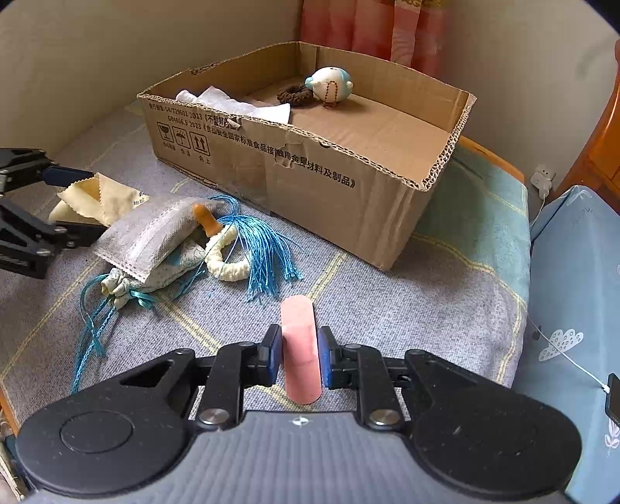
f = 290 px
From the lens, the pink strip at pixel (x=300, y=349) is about 141 millimeters away.
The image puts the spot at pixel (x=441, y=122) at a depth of 296 millimeters.
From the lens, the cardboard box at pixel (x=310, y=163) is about 155 millimeters away.
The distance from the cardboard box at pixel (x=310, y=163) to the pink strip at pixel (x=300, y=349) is 100 millimeters.
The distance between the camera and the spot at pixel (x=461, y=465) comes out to 38 millimeters.
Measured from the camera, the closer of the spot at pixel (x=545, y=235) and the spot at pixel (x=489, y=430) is the spot at pixel (x=489, y=430).
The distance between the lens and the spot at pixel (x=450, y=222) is 223 millimeters.
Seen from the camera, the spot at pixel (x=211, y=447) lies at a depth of 47 millimeters.
